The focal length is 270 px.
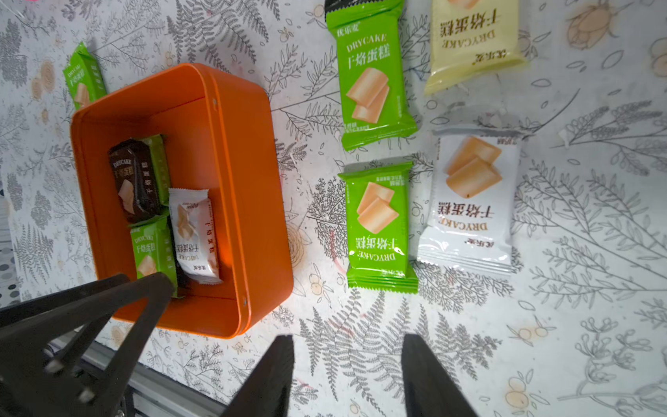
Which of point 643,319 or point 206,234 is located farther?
point 206,234

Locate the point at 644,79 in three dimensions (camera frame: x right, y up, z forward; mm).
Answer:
(154, 59, 120)

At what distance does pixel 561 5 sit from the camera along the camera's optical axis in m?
0.130

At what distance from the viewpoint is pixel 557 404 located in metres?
0.159

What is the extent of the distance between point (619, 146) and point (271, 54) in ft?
0.762

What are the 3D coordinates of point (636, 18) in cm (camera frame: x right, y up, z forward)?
(14.9, 8.6, 11.8)

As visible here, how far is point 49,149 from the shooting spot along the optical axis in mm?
402

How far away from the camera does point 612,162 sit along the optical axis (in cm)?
13.1

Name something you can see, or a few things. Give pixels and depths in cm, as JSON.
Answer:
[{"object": "green cookie", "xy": [380, 224], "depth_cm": 17.7}, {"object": "white cookie", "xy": [470, 200], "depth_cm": 15.1}, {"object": "cream cookie", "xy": [473, 23], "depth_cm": 13.7}]

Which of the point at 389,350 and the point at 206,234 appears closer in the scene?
the point at 389,350

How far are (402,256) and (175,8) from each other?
11.60 inches

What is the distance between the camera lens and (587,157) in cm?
13.5

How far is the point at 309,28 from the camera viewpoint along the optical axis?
19.6 centimetres

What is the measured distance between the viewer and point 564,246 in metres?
0.145

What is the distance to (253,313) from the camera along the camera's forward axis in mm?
194

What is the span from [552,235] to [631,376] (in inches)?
3.23

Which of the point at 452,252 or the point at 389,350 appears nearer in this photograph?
the point at 452,252

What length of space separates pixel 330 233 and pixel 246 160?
0.267 feet
